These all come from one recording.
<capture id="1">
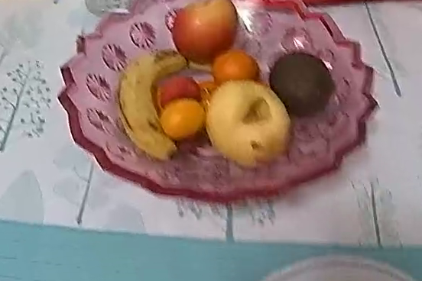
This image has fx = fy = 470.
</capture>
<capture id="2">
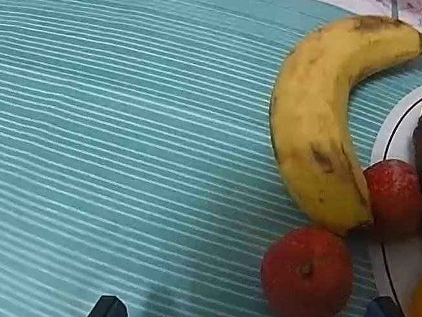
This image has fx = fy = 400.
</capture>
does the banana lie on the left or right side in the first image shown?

left

